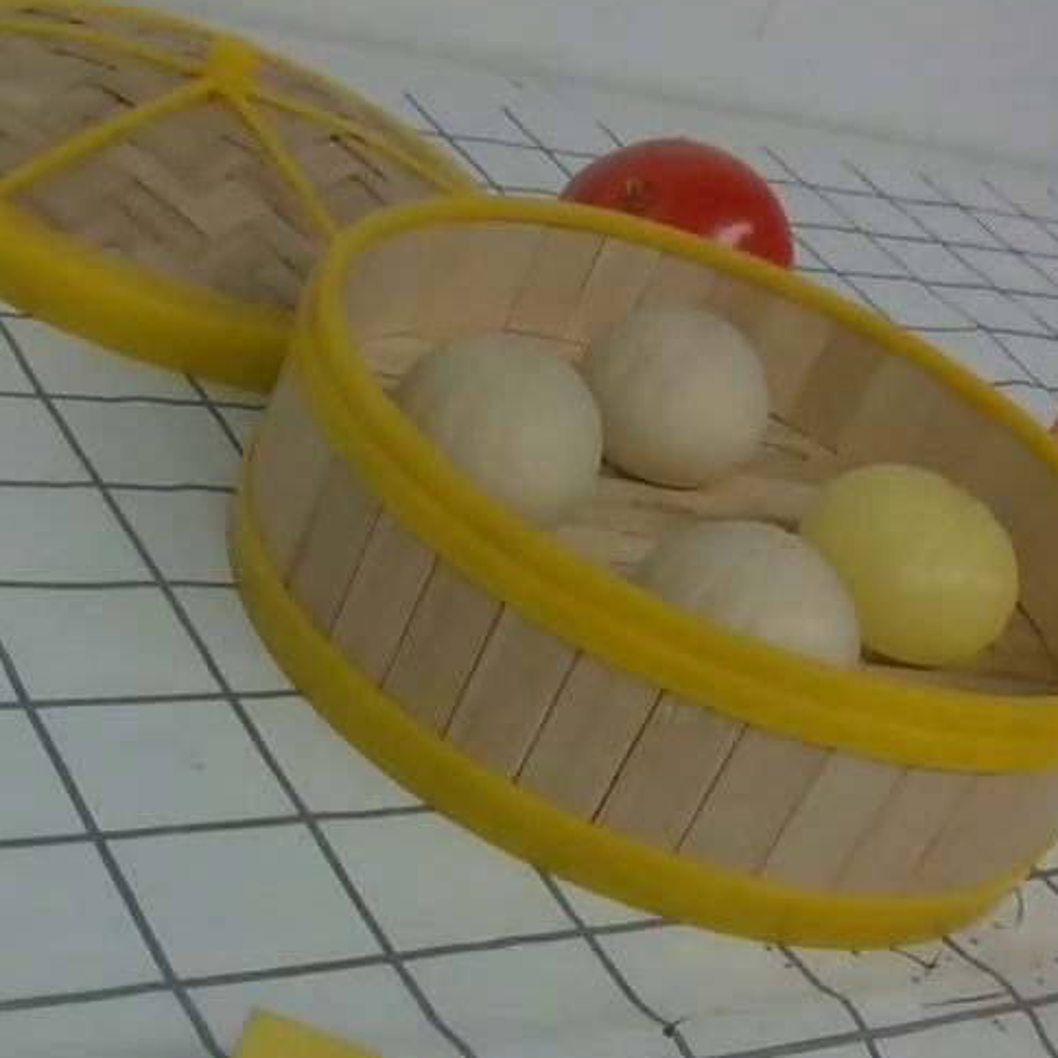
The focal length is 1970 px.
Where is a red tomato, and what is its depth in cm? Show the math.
Location: (676, 182)
Endpoints: (598, 159), (786, 217)
Apparent span = √((786 - 598)² + (217 - 159)²) = 197 px
Real span ≈ 5.8 cm
Distance = focal length · real span / apparent span = 1970 · 5.8 / 197 = 58.0 cm
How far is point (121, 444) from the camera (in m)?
0.493
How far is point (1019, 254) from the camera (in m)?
0.899
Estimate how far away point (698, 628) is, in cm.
38.3
